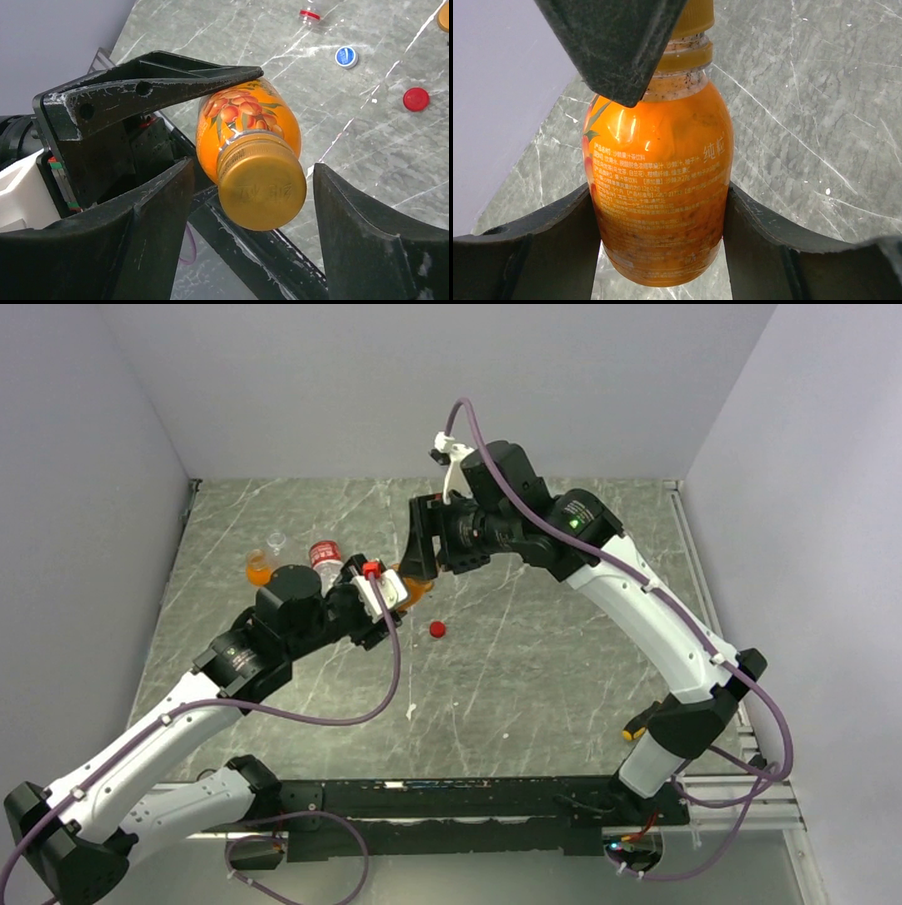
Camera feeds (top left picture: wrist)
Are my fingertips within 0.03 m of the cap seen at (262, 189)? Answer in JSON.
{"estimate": true}
